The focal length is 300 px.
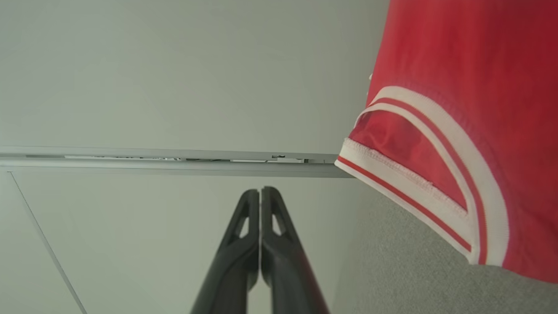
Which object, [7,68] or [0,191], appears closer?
[7,68]

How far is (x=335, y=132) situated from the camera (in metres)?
0.775

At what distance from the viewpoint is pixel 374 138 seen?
206 millimetres

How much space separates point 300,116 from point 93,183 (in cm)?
59.6

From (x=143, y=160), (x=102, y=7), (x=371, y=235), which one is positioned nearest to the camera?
(x=371, y=235)

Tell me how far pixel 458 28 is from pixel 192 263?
1.019 meters

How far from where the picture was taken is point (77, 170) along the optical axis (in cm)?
78.5

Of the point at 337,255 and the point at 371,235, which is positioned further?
the point at 337,255

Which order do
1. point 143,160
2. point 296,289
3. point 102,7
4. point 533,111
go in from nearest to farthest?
point 296,289, point 533,111, point 102,7, point 143,160

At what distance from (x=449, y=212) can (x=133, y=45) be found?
67.9 cm

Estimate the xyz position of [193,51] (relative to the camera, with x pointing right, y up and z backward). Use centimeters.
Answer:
(-18.5, 22.9, -65.8)

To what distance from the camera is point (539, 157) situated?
0.436 ft

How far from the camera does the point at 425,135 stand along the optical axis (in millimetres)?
171

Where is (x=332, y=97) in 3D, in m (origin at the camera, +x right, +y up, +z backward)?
(0.125, 0.138, -0.725)

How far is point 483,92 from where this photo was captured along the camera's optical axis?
145 mm

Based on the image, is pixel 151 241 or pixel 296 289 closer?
pixel 296 289

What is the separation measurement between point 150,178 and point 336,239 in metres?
0.590

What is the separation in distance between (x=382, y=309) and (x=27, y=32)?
0.839 m

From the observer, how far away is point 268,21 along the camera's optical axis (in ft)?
2.078

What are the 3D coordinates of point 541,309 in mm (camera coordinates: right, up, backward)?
(142, -83, -165)

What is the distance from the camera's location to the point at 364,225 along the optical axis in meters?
0.443

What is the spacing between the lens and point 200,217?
0.894 m

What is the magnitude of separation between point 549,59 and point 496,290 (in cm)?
14.5
